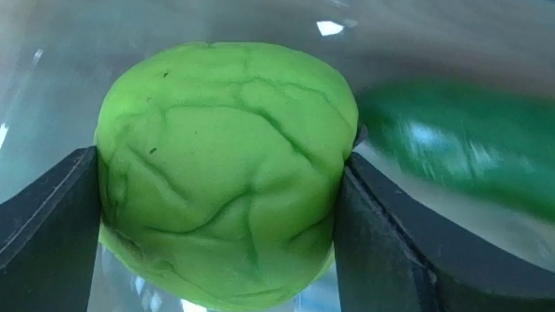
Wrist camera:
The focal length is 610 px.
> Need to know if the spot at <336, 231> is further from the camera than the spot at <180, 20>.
No
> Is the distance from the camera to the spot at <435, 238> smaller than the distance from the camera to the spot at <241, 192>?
Yes
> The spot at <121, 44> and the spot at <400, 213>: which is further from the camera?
Looks like the spot at <121, 44>.
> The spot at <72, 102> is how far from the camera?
I'd estimate 212 mm.
